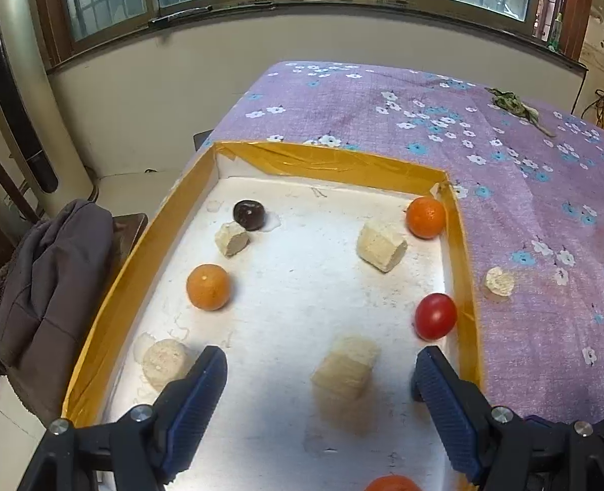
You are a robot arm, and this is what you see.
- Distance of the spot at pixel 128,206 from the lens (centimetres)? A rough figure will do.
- 151 cm
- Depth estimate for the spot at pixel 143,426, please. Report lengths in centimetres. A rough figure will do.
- 7 cm
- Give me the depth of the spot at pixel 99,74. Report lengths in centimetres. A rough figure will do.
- 117 cm
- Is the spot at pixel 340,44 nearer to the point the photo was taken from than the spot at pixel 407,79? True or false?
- false
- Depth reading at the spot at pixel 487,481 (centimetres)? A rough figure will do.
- 4 cm
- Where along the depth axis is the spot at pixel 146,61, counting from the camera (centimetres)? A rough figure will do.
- 115 cm
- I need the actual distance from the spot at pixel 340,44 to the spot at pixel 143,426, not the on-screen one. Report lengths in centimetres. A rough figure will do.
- 132 cm
